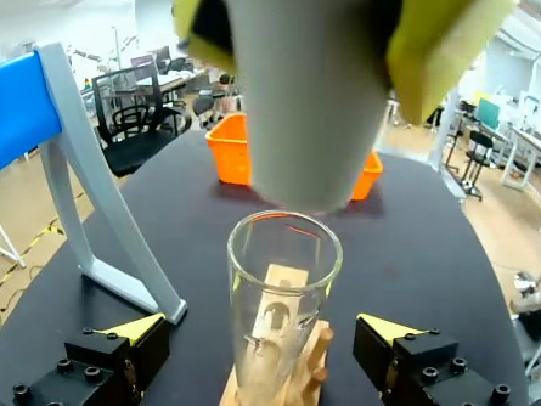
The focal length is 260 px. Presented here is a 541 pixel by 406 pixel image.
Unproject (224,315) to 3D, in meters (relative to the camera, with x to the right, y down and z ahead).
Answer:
(-0.047, 0.116, 0.245)

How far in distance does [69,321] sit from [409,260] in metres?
0.444

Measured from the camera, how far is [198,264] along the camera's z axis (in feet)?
0.978

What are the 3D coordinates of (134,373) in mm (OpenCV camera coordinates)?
(-46, 58, 65)

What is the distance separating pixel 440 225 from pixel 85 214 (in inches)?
81.17

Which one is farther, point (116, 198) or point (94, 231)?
point (94, 231)

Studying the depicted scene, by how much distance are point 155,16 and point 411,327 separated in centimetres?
648.9

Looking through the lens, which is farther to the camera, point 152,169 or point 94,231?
point 152,169

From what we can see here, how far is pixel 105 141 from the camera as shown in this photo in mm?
1325

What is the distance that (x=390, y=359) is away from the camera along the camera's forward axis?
0.070 m

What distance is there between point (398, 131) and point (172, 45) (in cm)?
477.6

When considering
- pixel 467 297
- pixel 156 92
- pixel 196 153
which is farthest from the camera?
pixel 156 92

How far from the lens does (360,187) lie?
1.345 ft

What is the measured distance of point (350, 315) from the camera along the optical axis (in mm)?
250

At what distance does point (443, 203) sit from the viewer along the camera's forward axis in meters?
0.448

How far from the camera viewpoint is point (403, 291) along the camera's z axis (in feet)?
0.903

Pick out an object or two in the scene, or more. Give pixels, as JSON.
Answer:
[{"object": "glass test tube", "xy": [280, 295]}, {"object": "grey stopper", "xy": [302, 102]}]

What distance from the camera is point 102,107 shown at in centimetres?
120.9
